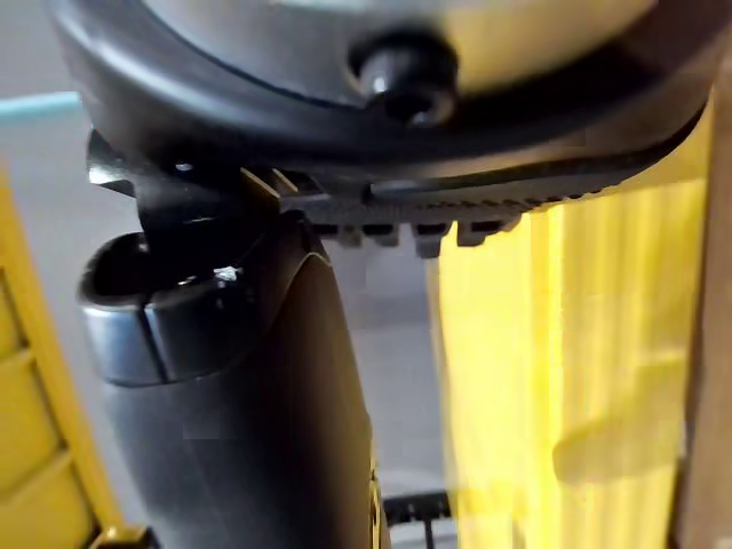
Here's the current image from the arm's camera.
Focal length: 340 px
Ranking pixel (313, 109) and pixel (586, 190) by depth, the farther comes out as pixel (586, 190).
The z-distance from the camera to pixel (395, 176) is 6.4 centimetres.
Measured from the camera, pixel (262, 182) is 6.6 centimetres away.
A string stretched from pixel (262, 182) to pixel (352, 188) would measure 1.8 centimetres.
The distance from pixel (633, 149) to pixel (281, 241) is 6.9 centimetres.
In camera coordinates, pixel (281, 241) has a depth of 6.3 centimetres.
